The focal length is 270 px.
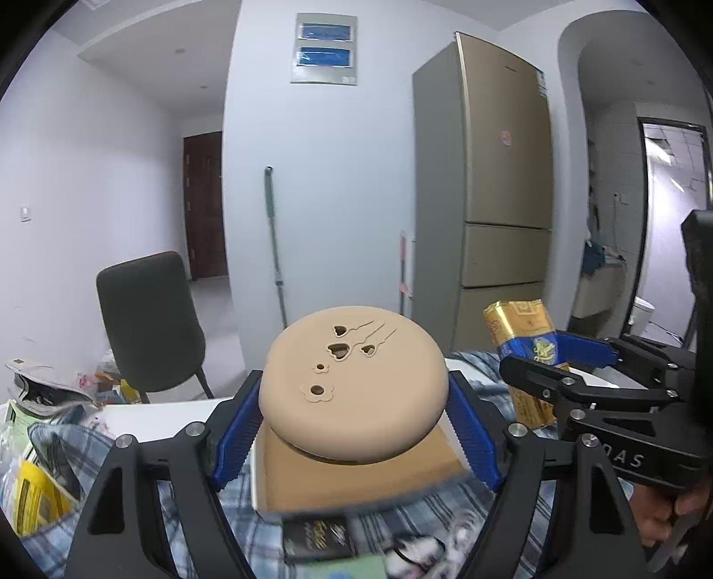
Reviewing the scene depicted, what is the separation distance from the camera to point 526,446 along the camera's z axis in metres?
0.060

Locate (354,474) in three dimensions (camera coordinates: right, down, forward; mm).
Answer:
(-1, 202, 273)

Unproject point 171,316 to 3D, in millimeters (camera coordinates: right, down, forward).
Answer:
(-665, 56, 828)

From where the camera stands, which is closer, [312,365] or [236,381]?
[312,365]

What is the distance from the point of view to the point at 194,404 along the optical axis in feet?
1.216

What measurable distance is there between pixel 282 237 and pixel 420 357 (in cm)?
126.0

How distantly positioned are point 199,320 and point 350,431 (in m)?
2.886

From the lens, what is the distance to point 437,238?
3.813 ft

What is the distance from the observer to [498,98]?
747 mm

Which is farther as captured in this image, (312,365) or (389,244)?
(389,244)

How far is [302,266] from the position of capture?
1.333 metres

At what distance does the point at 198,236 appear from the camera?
133.85 inches

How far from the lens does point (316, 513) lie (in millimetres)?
200

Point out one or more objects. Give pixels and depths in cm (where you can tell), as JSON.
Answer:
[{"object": "open cardboard box", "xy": [356, 472], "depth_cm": 27.5}, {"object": "fridge", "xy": [490, 214], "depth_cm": 91.5}, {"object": "blue plaid cloth", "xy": [83, 450]}, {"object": "black pack", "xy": [319, 537]}, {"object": "dark chair", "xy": [151, 321], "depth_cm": 76.6}]

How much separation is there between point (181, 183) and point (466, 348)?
4.047 metres

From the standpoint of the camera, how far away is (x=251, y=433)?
0.086 m

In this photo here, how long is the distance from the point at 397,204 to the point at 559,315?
1187mm

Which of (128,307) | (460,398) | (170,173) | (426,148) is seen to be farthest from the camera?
(170,173)
